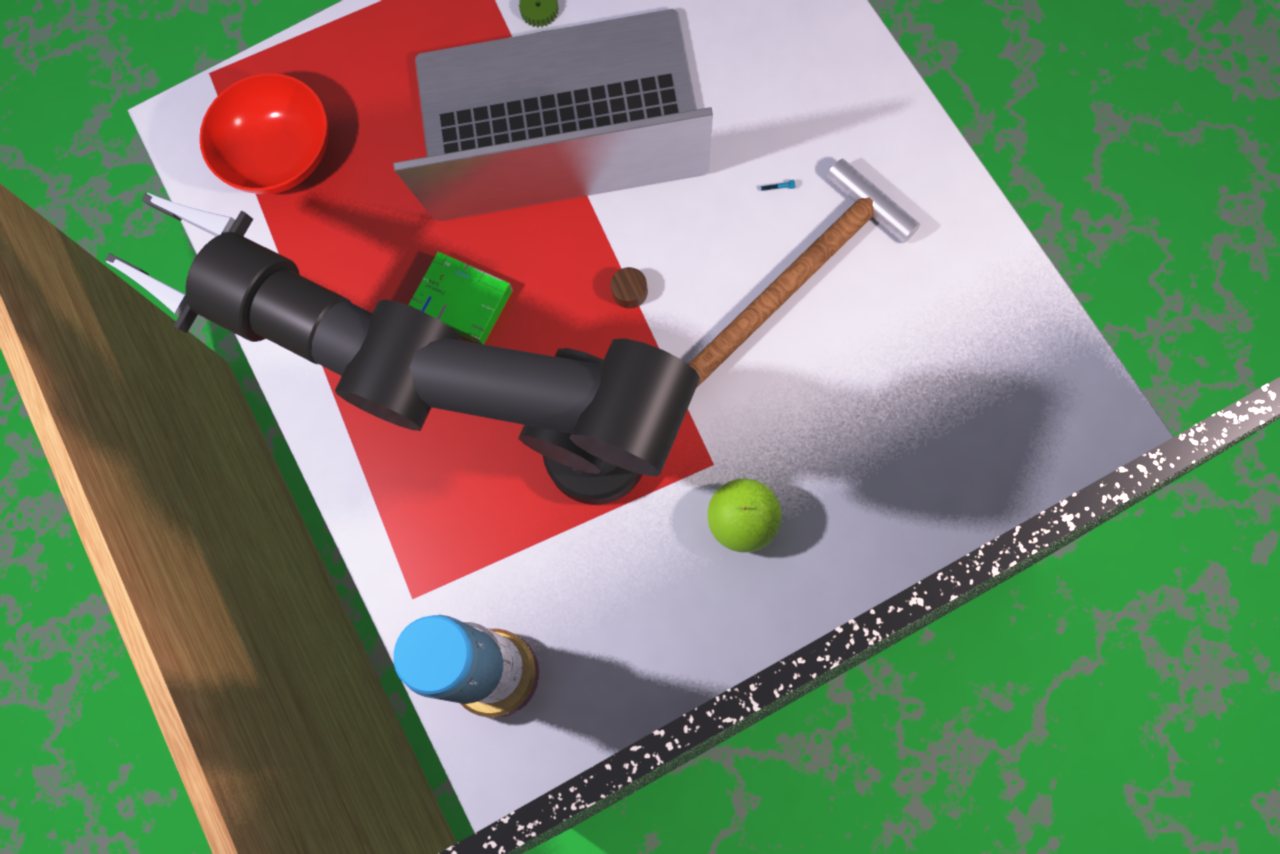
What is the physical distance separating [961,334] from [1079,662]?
0.82 m

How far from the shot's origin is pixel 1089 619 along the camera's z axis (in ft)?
6.17

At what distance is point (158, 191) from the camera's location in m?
2.18

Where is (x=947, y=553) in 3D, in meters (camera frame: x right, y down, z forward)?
(0.307, 0.126, 1.216)

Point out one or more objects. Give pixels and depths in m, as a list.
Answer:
- cylinder (629, 287): 1.285 m
- bowl (264, 134): 1.382 m

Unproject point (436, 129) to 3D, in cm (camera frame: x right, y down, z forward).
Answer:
(-22.7, -33.2, 136.0)

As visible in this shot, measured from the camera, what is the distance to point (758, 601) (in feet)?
3.99

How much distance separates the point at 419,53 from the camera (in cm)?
138.8

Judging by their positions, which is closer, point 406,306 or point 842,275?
point 406,306

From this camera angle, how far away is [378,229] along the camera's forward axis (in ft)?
4.42

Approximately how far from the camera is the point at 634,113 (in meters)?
1.35

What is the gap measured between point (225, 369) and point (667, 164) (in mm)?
1063

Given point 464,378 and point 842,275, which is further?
point 842,275

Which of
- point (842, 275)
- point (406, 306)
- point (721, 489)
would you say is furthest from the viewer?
point (842, 275)

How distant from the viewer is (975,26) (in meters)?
2.15

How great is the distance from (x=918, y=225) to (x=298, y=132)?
69.7cm

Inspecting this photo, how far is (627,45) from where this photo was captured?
1.37m

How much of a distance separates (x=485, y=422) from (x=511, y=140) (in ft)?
1.05
